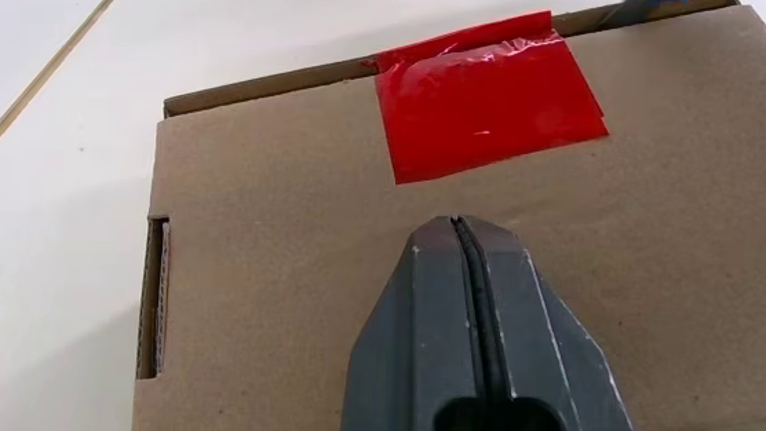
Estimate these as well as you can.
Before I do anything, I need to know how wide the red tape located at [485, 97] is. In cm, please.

Something like 4.7 cm.

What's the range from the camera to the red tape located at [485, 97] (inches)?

I'd estimate 4.9 in.

